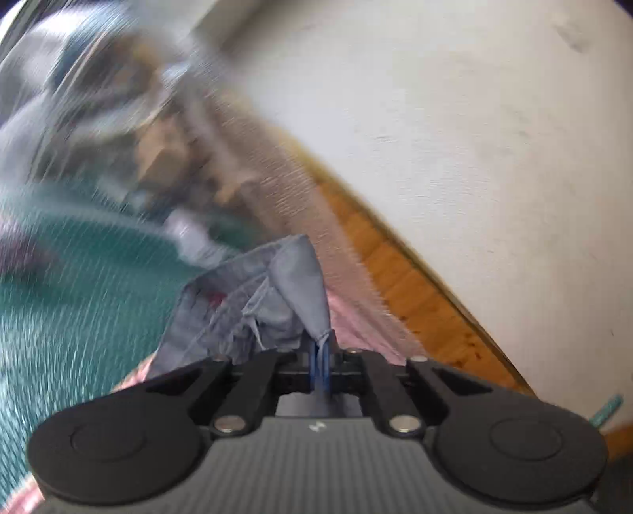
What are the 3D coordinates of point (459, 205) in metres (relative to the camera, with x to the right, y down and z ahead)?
(0.299, -0.155, 0.594)

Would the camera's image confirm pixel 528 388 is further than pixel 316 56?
Yes

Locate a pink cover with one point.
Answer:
(356, 316)

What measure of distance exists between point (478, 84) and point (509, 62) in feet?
0.382

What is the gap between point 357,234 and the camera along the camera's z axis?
645mm

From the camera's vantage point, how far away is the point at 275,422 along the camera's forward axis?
2.39 inches

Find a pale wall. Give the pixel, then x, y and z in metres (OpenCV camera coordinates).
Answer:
(475,138), at (0.328, -0.297, 0.532)

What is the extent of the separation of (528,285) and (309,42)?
79.7 cm

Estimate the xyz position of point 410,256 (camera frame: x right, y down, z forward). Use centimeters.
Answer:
(19.5, -4.3, 64.7)

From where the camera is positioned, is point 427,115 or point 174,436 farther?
point 427,115

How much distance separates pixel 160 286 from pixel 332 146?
0.460 m

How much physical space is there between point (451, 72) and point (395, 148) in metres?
0.232

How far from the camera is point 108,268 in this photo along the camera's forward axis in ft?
0.927

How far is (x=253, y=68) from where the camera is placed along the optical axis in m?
0.559

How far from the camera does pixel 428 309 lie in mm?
689

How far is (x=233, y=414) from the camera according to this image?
0.063 metres

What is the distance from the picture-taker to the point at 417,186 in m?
0.596

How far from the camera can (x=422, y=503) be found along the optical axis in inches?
1.49
